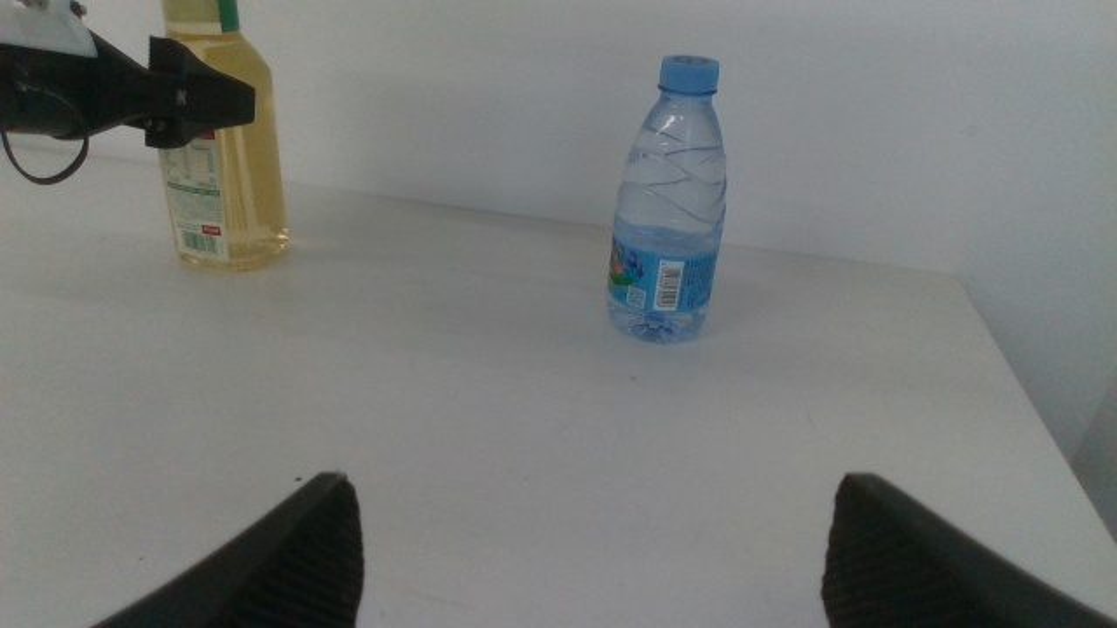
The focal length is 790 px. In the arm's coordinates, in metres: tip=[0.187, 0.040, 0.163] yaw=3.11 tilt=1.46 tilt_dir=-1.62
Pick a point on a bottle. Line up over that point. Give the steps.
Bottle: pixel (669, 218)
Where the gripper would land: below the picture
Offset right in the picture ~ 0.063 m
Offset up in the picture ~ 0.339 m
Picture right, in the arm's axes = (cos(yaw), sin(yaw)) = (cos(3.11), sin(3.11)) = (-1.000, 0.032)
Picture up, in the arm's axes = (-sin(yaw), cos(yaw)) = (-0.032, -1.000)
Move = offset right * picture right + offset up * picture up = 0.063 * (-1.000, 0.032) + 0.339 * (-0.032, -1.000) = (-0.074, -0.337) m
New position = tip + move = (0.187, 0.040) + (-0.074, -0.337) = (0.113, -0.297) m
Distance to move = sqrt((-0.074)**2 + (-0.337)**2) = 0.345 m
Lined up before moving (within 0.02 m)? 0.345 >= 0.02, so no
